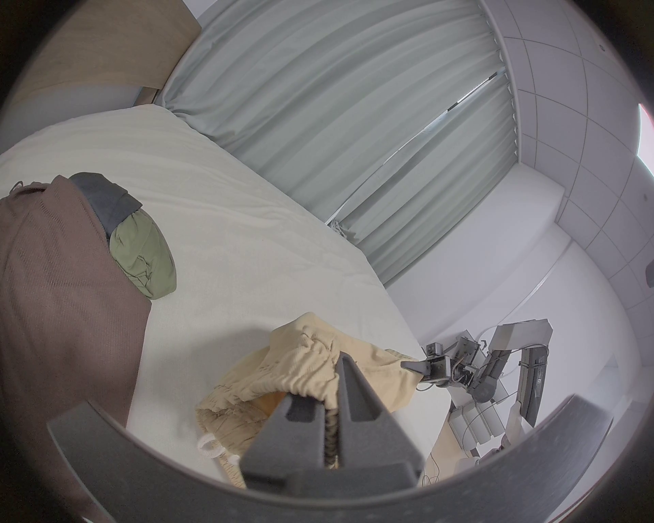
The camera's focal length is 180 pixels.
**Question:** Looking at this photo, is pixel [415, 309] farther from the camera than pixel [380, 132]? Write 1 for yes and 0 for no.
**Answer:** 1

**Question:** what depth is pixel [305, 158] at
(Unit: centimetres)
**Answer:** 104.3 cm

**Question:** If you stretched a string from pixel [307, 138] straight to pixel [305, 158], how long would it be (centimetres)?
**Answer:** 13.0 cm

